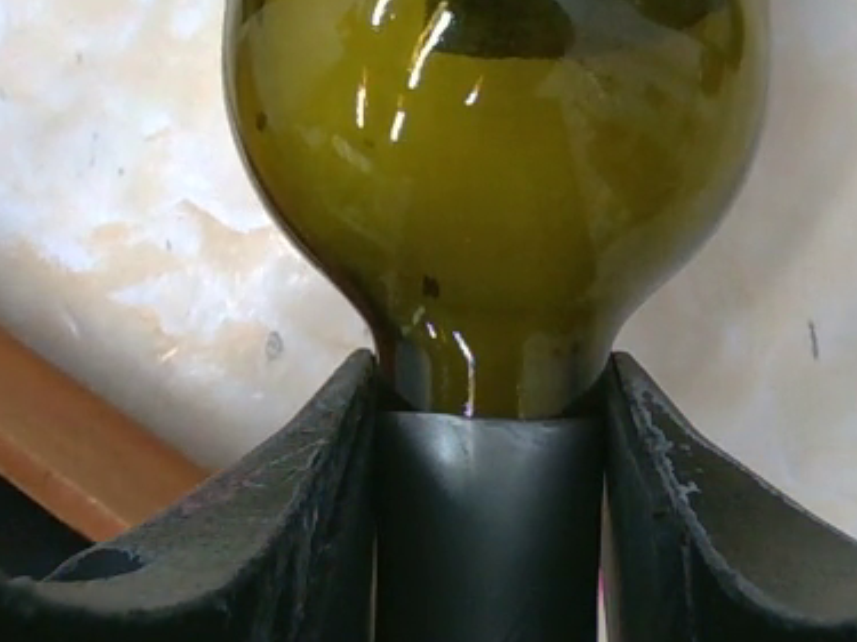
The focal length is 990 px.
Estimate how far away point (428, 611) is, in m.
0.110
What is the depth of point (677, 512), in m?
0.087
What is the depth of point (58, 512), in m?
0.171
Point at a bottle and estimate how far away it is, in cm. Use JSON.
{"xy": [494, 76], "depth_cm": 10.4}
